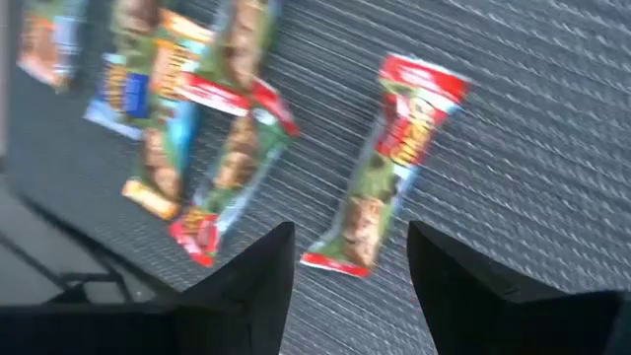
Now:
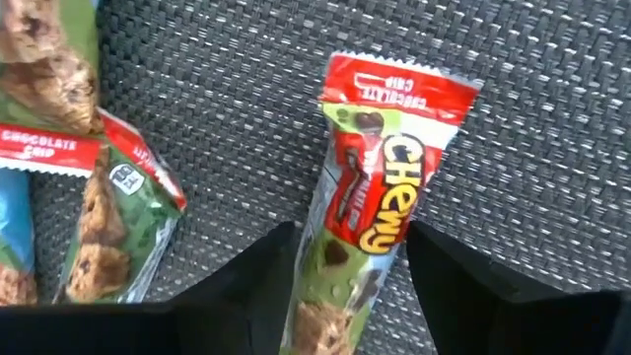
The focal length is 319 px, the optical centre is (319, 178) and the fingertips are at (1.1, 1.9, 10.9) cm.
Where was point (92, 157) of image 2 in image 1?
[245, 104]
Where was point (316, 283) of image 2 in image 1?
[362, 182]
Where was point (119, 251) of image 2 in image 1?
[251, 159]
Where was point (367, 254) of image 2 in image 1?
[394, 163]
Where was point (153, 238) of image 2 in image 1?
[270, 155]
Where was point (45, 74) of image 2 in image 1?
[237, 53]
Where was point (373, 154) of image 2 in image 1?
[405, 108]
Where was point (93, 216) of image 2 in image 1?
[240, 136]
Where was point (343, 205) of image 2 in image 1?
[384, 134]
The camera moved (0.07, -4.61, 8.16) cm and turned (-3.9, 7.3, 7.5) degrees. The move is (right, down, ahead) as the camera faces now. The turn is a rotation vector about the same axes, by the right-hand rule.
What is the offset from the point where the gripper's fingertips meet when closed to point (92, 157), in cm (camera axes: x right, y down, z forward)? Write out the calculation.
In image 1: (245, 104)
Lens distortion: small
With the camera's turn undone = (245, 104) rotated by (3.9, -7.3, -7.5) degrees = (188, 91)
Parallax in x = 188 − 92 = 96 px
Pixels from centre = 188 − 319 = -131 px
Depth = (focal length × move right − pixels from centre × move ahead) ÷ parallax = (319 × 0.07 − (-131) × 8.16) ÷ 96 = (22.33 − (-1068.96)) ÷ 96 = 1091.29 ÷ 96 = 11.4 cm
Right of the camera = (x − centre x) × depth ÷ focal length = (92 − 319) × 11.4 ÷ 319 = -8.1 cm
Down from the camera = (y − centre y) × depth ÷ focal length = (157 − 178) × 11.4 ÷ 319 = -0.8 cm
From the fingertips = (right, down, depth) − fingertips = (-8.1, -0.8, 11.4) − (1.1, 1.9, 10.9) = (-9.2, -2.7, 0.5) cm
Would closing now pinch that exact spot? no
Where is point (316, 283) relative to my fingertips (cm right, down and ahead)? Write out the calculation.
In image 1: (362, 182)
Lens distortion: small
With the camera's turn undone = (362, 182) rotated by (3.9, -7.3, -7.5) degrees = (320, 157)
Parallax in y = 157 − 283 = -126 px
Pixels from centre = 157 − 178 = -21 px
Depth = (focal length × move down − pixels from centre × move ahead) ÷ parallax = (319 × (-4.61) − (-21) × 8.16) ÷ (-126) = (-1470.59 − (-171.36)) ÷ (-126) = -1299.23 ÷ (-126) = 10.3 cm
Right of the camera = (x − centre x) × depth ÷ focal length = (316 − 319) × 10.3 ÷ 319 = -0.1 cm
Down from the camera = (y − centre y) × depth ÷ focal length = (283 − 178) × 10.3 ÷ 319 = 3.4 cm
From the fingertips = (right, down, depth) − fingertips = (-0.1, 3.4, 10.3) − (1.1, 1.9, 10.9) = (-1.2, 1.5, -0.6) cm
Would closing now pinch that exact spot? maybe
